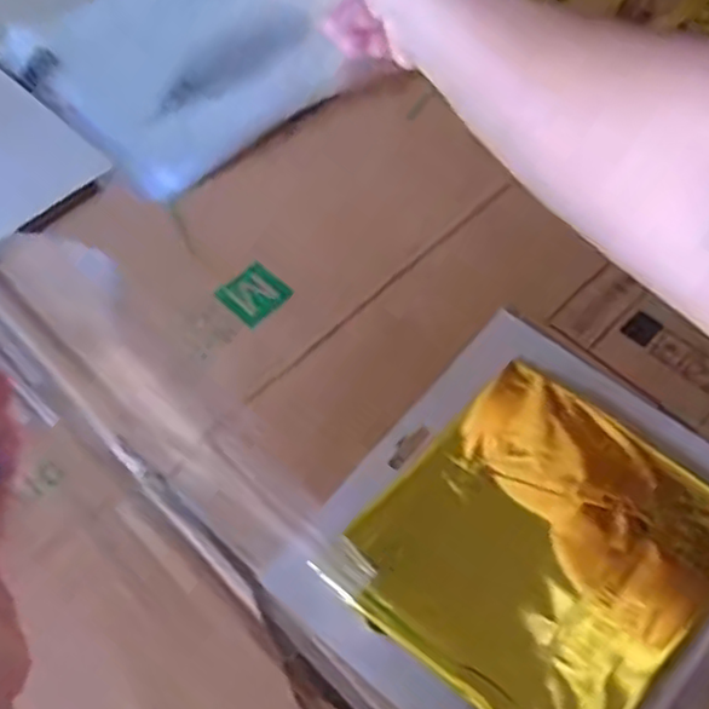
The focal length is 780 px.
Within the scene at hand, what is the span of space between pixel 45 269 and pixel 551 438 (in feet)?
0.949

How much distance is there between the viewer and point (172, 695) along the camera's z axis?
0.322 metres

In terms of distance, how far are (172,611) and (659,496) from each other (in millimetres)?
230

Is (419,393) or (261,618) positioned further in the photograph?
(419,393)

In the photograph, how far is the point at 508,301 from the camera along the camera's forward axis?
0.430m

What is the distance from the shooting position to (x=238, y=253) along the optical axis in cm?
44.7

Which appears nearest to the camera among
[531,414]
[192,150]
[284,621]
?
[284,621]

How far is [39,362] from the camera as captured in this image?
1.349 feet

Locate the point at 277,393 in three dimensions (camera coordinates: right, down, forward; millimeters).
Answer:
(-40, 20, 405)

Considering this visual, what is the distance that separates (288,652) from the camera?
338 millimetres

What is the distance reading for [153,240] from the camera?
444mm

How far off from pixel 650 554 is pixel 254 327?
0.224 meters

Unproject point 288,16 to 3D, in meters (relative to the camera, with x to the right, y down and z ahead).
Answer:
(-0.046, -0.235, 0.548)

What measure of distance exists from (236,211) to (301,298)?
0.071m

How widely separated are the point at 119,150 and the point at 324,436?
0.778 feet

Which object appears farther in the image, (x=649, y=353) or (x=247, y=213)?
(x=247, y=213)

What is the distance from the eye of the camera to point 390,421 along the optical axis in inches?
15.75

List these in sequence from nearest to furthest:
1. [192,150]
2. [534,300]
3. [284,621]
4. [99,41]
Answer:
[284,621] → [534,300] → [192,150] → [99,41]

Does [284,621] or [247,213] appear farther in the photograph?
[247,213]

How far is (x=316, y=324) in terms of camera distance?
16.84 inches

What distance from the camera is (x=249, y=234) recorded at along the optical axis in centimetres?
45.3

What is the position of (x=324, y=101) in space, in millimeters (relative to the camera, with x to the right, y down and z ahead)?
(-19, -159, 494)

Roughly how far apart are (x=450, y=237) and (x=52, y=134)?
0.273 metres
